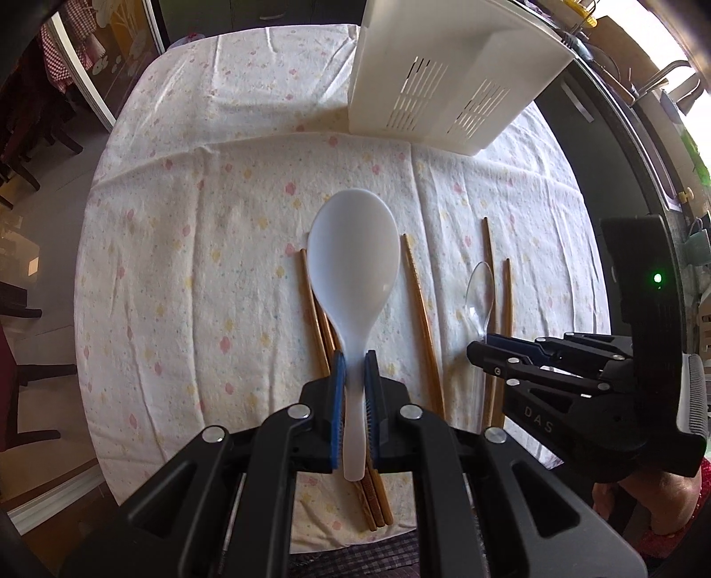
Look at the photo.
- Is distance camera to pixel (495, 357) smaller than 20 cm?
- Yes.
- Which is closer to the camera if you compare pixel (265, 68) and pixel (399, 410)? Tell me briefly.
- The nearer one is pixel (399, 410).
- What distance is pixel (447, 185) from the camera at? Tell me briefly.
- 21.9 cm from the camera.
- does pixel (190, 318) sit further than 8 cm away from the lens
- Yes.
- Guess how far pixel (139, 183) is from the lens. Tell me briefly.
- The camera is 17.3 cm from pixel (139, 183).
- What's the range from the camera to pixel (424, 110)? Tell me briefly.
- About 17.5 cm.
